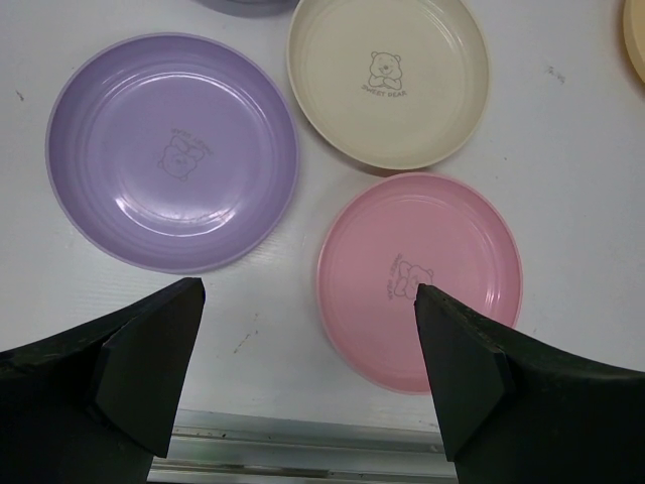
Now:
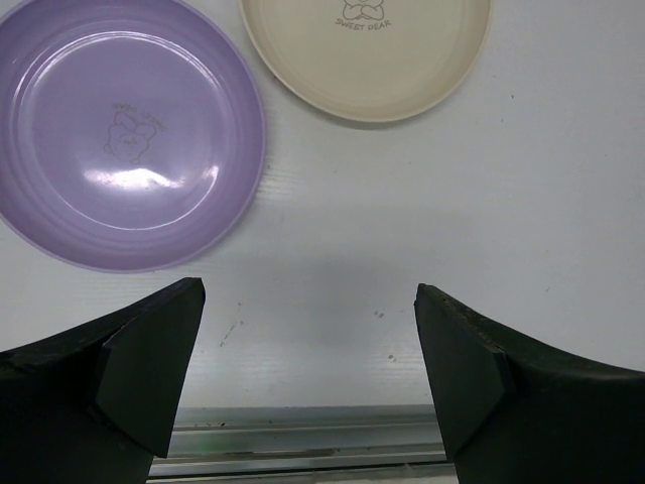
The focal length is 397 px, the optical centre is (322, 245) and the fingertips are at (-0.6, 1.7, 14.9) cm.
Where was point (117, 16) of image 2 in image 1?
[192, 62]
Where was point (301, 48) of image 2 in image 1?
[333, 105]
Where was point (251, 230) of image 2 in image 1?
[273, 250]
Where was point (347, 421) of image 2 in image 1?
[343, 443]
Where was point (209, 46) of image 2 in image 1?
[260, 95]
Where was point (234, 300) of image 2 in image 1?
[250, 311]
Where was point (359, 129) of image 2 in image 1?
[376, 175]
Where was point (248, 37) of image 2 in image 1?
[291, 90]
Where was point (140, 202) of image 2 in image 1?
[180, 213]
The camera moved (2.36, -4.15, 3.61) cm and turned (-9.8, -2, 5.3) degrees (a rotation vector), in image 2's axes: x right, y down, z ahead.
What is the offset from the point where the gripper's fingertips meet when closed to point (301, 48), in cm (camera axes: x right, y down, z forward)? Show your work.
In image 1: (333, 105)
Lens distortion: small
Without the rotation = (333, 105) rotated by (9.8, 2, -5.3) degrees = (331, 22)
Parallax in x = 331 - 301 = 30 px
Pixels from centre = 331 - 322 = 9 px
Depth = (focal length * move right - pixels from centre * move ahead) / parallax = (397 * 2.36 - 9 * 3.61) / 30 = (936.92 - 32.49) / 30 = 904.43 / 30 = 30.1 cm
Right of the camera = (x - centre x) * depth / focal length = (301 - 322) * 30.1 / 397 = -1.6 cm
Down from the camera = (y - centre y) * depth / focal length = (48 - 245) * 30.1 / 397 = -14.9 cm
Offset = (right, down, depth) - fingertips = (-1.6, -14.9, 30.1) - (-0.6, 1.7, 14.9) = (-1.0, -16.6, 15.2) cm
Would closing now pinch that exact spot? no
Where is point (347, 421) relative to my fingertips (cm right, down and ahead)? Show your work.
In image 1: (343, 443)
Lens distortion: small
Without the rotation = (343, 443) rotated by (9.8, 2, -5.3) degrees = (369, 362)
Parallax in y = 362 - 421 = -59 px
Pixels from centre = 362 - 245 = 117 px
Depth = (focal length * move down - pixels from centre * move ahead) / parallax = (397 * (-4.15) - 117 * 3.61) / (-59) = (-1647.55 - 422.37) / (-59) = -2069.92 / (-59) = 35.1 cm
Right of the camera = (x - centre x) * depth / focal length = (347 - 322) * 35.1 / 397 = 2.2 cm
Down from the camera = (y - centre y) * depth / focal length = (421 - 245) * 35.1 / 397 = 15.6 cm
Offset = (right, down, depth) - fingertips = (2.2, 15.6, 35.1) - (-0.6, 1.7, 14.9) = (2.8, 13.9, 20.2) cm
Would closing now pinch that exact spot? no
